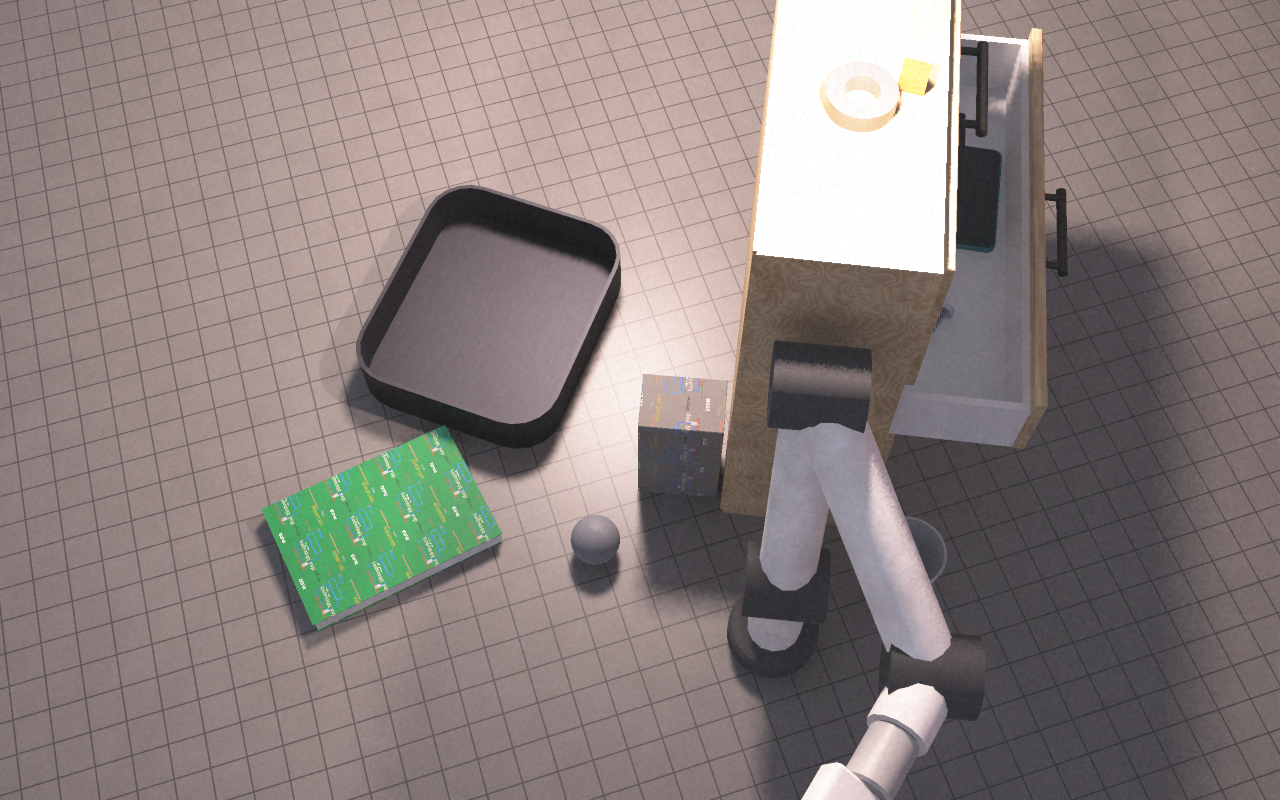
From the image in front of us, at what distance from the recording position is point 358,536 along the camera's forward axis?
63.65 inches

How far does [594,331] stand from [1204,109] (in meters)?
0.920

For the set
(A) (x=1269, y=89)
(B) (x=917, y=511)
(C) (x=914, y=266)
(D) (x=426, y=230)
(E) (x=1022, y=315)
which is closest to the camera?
(C) (x=914, y=266)

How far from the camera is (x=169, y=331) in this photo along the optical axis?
1.773m

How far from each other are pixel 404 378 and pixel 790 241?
27.67 inches

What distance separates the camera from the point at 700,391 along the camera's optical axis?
1.540 m

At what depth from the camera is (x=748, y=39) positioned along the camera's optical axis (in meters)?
2.001

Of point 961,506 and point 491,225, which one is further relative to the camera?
point 491,225

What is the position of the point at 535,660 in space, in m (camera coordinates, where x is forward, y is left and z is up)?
(1.573, 0.117, -0.292)

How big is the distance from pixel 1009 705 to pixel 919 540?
8.10 inches

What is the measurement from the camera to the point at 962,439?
1451mm

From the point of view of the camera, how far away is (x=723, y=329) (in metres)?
1.775

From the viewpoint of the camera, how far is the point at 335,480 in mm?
1650

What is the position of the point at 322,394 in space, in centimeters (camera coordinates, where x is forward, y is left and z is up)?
(173.1, 39.2, 0.7)

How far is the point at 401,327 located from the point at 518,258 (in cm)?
17.7

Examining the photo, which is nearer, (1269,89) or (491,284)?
(491,284)

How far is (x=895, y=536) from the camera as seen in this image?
1.233 m
